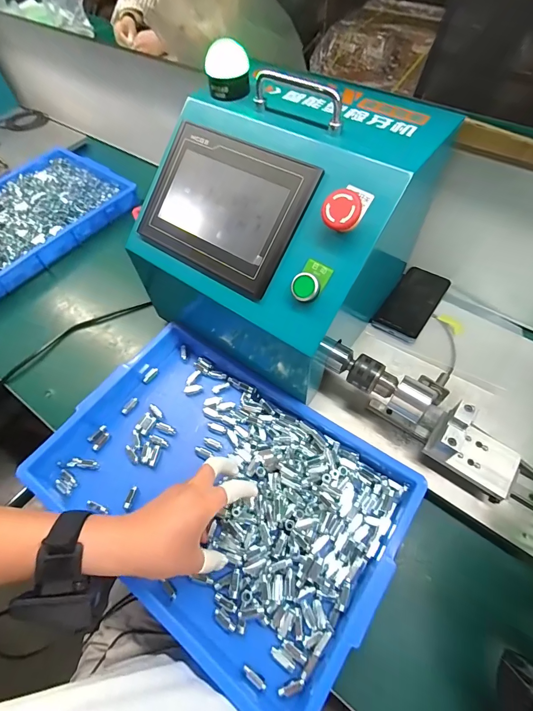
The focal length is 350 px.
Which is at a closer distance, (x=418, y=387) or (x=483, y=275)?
(x=418, y=387)

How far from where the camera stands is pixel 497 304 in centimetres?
66.7

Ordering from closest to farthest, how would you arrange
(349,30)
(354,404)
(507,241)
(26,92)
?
(354,404) → (507,241) → (26,92) → (349,30)

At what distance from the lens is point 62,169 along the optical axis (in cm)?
82.8

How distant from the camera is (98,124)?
101.0 cm

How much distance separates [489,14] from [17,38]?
2011mm

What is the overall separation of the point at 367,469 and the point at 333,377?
0.132 m

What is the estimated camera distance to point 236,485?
15.71 inches

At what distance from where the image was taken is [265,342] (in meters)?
0.568

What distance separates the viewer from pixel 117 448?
498 millimetres

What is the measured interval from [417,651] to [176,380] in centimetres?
44.7

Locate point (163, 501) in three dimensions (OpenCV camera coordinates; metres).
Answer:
(-0.107, 0.151, 0.368)

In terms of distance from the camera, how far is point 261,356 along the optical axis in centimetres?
55.6

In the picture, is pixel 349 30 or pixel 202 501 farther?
pixel 349 30

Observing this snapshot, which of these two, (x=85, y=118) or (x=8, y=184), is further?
(x=85, y=118)

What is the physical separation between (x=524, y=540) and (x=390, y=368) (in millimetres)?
252

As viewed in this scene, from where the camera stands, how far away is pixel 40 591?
31.2cm

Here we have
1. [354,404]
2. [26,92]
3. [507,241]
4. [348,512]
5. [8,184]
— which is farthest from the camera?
[26,92]

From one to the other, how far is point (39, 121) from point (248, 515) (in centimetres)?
116.3

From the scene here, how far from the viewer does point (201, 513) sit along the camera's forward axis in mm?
368

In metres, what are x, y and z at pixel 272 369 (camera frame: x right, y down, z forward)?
(0.010, 0.022, 0.535)

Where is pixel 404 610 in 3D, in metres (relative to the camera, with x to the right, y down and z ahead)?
(0.161, 0.297, 0.411)

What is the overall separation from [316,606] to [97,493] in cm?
30.0
